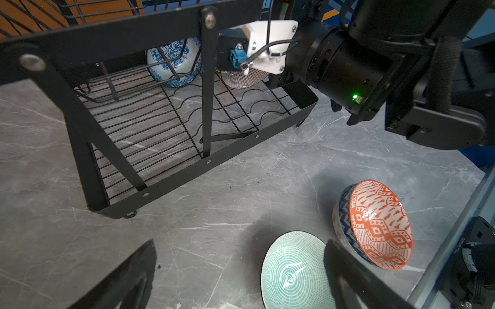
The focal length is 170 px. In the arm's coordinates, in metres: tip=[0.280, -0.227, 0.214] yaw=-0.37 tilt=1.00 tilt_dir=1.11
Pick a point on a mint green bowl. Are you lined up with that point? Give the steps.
Mint green bowl: pixel (294, 280)
Where the gripper would land if it went straight down: (220, 256)
Gap right in the picture ≈ 0.110 m
Gap up in the picture ≈ -0.029 m
Picture right, in the arm's axes = (cos(yaw), sin(yaw)) = (cos(-0.37), sin(-0.37)) = (0.932, -0.362)
Picture up, in the arm's axes = (-sin(yaw), cos(yaw)) = (0.362, 0.932)
Move = gap right × picture right + gap up × picture up = 0.110 × (0.932, -0.362) + (-0.029) × (0.362, 0.932) = (0.092, -0.067) m
New position = tip + move = (0.280, -0.227) + (0.092, -0.067) = (0.372, -0.294) m
Distance to move = √(0.092² + (-0.067)²) = 0.114 m
Lined up (within 0.02 m)? 0.114 ≥ 0.02, so no
